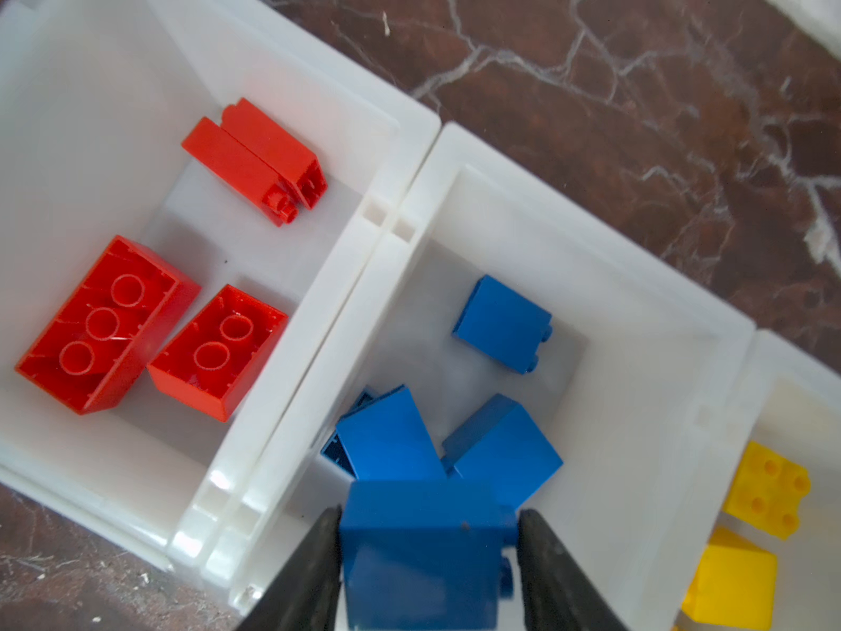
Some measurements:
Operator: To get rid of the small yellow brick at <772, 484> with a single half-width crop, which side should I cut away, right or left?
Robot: right
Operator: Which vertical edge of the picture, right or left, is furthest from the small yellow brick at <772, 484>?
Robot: left
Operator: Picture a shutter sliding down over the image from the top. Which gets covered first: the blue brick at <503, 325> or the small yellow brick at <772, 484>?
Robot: the blue brick
